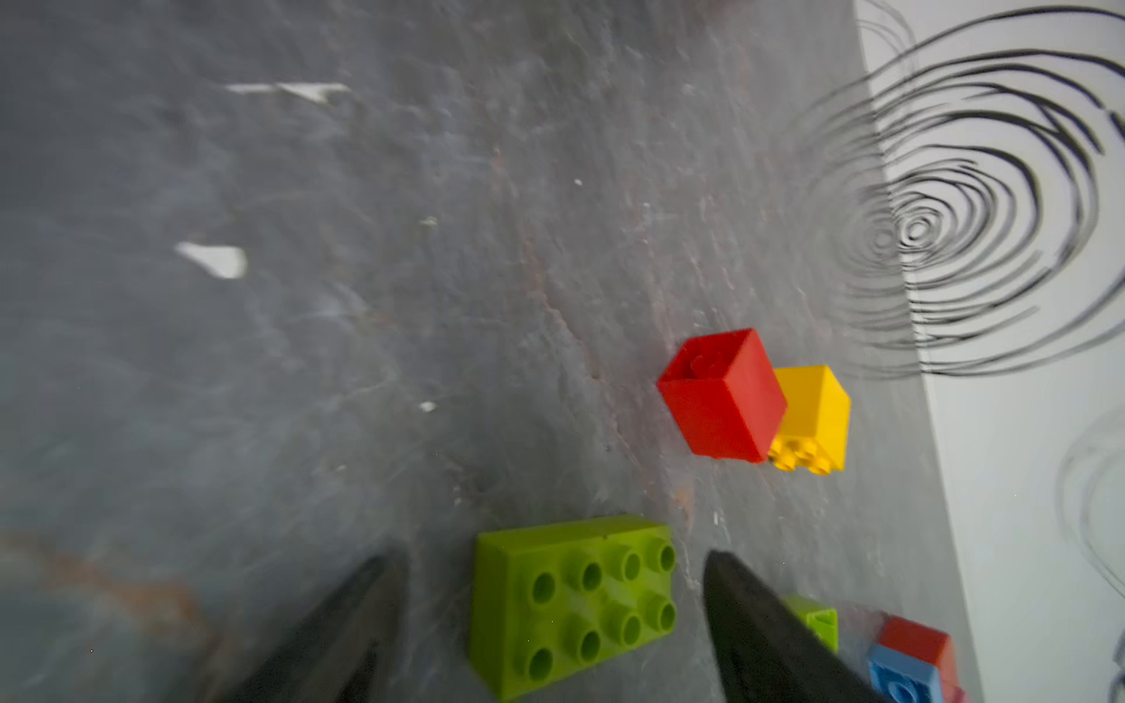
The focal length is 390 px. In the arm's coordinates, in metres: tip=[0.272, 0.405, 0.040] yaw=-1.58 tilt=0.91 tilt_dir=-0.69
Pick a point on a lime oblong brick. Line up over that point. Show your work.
Lime oblong brick: at (572, 604)
Where the gripper would land: (531, 564)
Error right in the picture ~ 0.014 m
Error up in the picture ~ -0.012 m
Picture right, in the arm's axes = (cos(yaw), sin(yaw)) = (cos(-1.58), sin(-1.58)) = (-0.009, -1.000)
Picture up, in the arm's axes = (-sin(yaw), cos(yaw)) = (1.000, -0.009)
Move = error right * picture right + error up * picture up = 0.014 * (-0.009, -1.000) + (-0.012) * (1.000, -0.009) = (-0.012, -0.014) m
Target = tip + move = (0.272, 0.405) + (-0.012, -0.014) = (0.260, 0.391) m
Distance to move = sqrt((-0.012)**2 + (-0.014)**2) = 0.018 m
Lined up before moving (within 0.02 m)? 0.018 < 0.02, so yes
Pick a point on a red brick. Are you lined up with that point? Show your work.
Red brick: at (722, 396)
Where the gripper would land: (531, 564)
Error right in the picture ~ 0.076 m
Error up in the picture ~ 0.045 m
Picture right, in the arm's axes = (cos(yaw), sin(yaw)) = (cos(-1.58), sin(-1.58)) = (-0.009, -1.000)
Picture up, in the arm's axes = (-sin(yaw), cos(yaw)) = (1.000, -0.009)
Move = error right * picture right + error up * picture up = 0.076 * (-0.009, -1.000) + 0.045 * (1.000, -0.009) = (0.044, -0.076) m
Target = tip + move = (0.272, 0.405) + (0.044, -0.076) = (0.316, 0.329) m
Distance to move = sqrt(0.044**2 + (-0.076)**2) = 0.088 m
Lined up (within 0.02 m)? 0.088 >= 0.02, so no
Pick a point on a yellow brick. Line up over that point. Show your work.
Yellow brick: at (812, 421)
Where the gripper would land: (531, 564)
Error right in the picture ~ 0.151 m
Error up in the picture ~ 0.038 m
Picture right, in the arm's axes = (cos(yaw), sin(yaw)) = (cos(-1.58), sin(-1.58)) = (-0.009, -1.000)
Picture up, in the arm's axes = (-sin(yaw), cos(yaw)) = (1.000, -0.009)
Move = error right * picture right + error up * picture up = 0.151 * (-0.009, -1.000) + 0.038 * (1.000, -0.009) = (0.037, -0.151) m
Target = tip + move = (0.272, 0.405) + (0.037, -0.151) = (0.309, 0.254) m
Distance to move = sqrt(0.037**2 + (-0.151)**2) = 0.155 m
Lined up before moving (within 0.02 m)? 0.155 >= 0.02, so no
